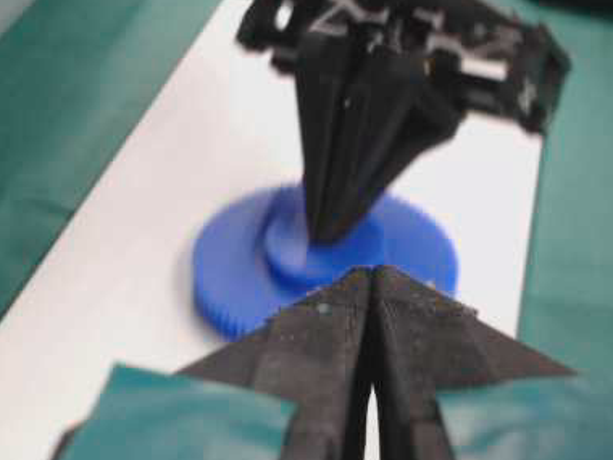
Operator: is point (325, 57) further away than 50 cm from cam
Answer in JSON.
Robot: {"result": false}
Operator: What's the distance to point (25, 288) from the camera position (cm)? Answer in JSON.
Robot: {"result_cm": 44}
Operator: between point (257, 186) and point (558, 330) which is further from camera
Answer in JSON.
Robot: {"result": "point (257, 186)"}
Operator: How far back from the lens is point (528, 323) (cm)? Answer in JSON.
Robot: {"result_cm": 43}
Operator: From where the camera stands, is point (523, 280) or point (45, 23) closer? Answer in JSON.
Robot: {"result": "point (523, 280)"}
